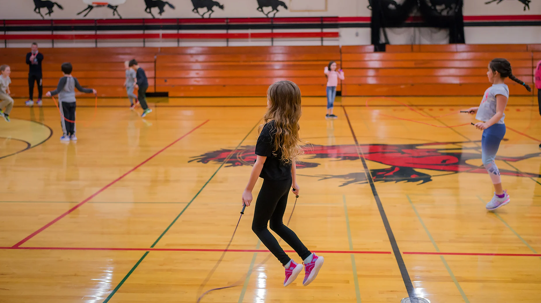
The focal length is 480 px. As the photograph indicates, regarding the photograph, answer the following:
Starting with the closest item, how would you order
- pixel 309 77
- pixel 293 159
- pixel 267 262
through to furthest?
pixel 293 159 < pixel 267 262 < pixel 309 77

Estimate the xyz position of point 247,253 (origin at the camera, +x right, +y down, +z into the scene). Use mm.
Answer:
(-166, 732, 3424)

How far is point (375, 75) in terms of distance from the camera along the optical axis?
1500 cm

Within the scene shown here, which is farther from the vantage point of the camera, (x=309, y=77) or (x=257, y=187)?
(x=309, y=77)

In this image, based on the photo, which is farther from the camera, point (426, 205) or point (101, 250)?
point (426, 205)

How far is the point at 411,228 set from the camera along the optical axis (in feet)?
12.6

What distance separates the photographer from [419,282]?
115 inches

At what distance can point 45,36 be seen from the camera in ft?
54.5

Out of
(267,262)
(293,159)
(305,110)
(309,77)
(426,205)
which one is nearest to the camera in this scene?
(293,159)

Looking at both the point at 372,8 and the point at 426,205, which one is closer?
the point at 426,205

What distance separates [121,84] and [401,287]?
45.5 ft

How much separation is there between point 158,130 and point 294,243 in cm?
648

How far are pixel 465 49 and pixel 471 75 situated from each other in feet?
3.38

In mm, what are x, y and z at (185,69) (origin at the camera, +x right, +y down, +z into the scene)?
(-2731, -2667, 15425)

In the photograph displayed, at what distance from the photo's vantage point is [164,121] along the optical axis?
995 centimetres

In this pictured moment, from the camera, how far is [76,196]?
4834 millimetres

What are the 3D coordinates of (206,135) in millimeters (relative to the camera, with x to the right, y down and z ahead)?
(-1113, -289, 8343)

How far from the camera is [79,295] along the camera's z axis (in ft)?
9.24

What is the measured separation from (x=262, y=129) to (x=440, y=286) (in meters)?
1.45

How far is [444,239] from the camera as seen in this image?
3603 millimetres

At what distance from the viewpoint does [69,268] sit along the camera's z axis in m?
3.19

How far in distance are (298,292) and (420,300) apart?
0.70 metres

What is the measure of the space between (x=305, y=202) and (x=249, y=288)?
1.75 metres
